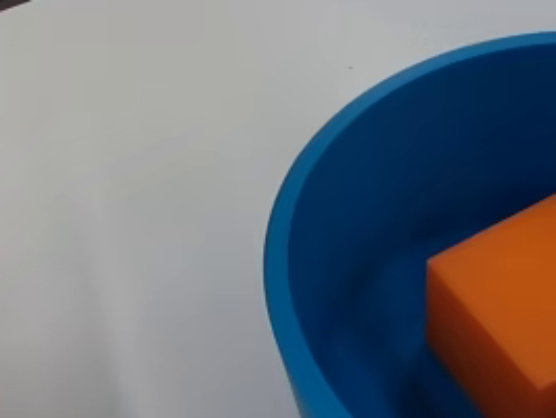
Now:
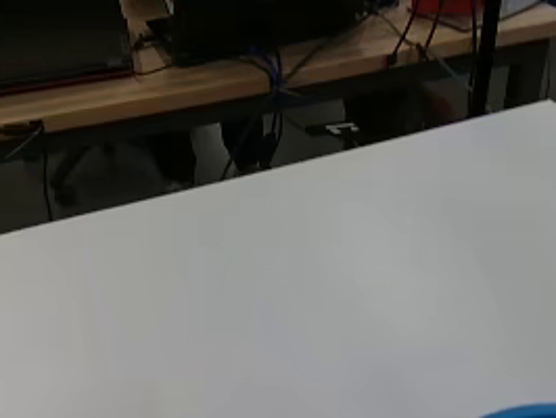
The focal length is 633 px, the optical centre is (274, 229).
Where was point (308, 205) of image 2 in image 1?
out of view
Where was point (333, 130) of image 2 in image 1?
out of view
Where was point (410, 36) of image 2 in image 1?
out of view
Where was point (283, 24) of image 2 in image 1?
out of view
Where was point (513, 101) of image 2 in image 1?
out of view
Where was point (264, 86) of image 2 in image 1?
out of view
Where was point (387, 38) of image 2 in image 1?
out of view
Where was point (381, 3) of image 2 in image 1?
out of view
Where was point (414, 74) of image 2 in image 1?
out of view
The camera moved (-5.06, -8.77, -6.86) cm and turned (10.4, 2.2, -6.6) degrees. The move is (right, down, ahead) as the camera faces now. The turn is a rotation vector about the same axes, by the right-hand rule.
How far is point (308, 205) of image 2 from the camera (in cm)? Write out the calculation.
In image 1: out of view, so can't triangulate
Depth by eye ≈ 57.8 cm
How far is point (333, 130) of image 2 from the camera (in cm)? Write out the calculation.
In image 1: out of view, so can't triangulate
Depth by eye ≈ 107.3 cm
